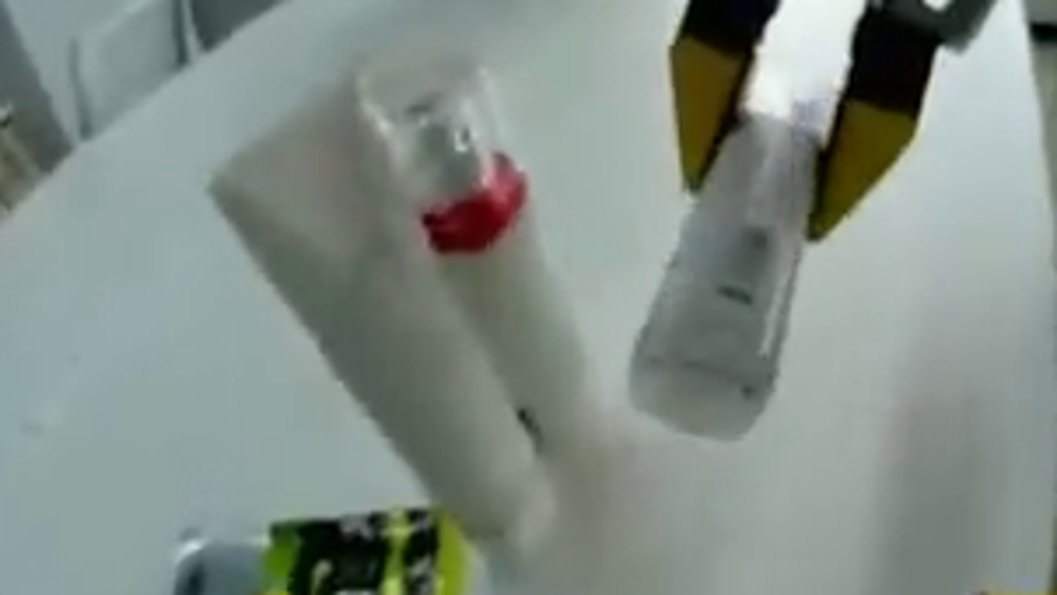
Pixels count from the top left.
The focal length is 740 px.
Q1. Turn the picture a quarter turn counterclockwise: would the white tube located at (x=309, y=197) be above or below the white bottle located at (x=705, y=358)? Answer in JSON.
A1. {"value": "below"}

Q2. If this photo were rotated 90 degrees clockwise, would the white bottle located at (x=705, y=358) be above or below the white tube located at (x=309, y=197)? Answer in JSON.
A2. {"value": "below"}

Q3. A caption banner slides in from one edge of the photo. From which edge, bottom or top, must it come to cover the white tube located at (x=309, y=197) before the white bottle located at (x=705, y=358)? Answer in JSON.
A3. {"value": "top"}

